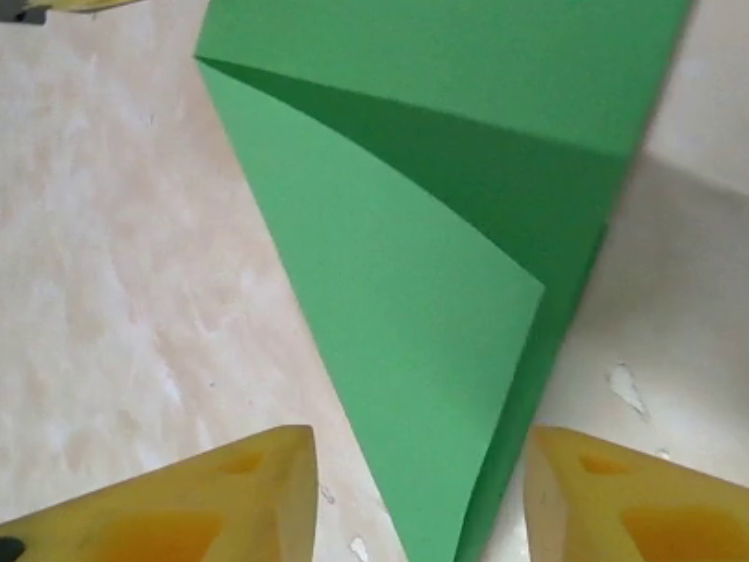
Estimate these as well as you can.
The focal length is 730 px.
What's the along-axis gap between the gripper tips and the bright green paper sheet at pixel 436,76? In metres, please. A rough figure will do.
That'd be 0.09 m.
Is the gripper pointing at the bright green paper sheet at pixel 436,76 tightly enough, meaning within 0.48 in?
No
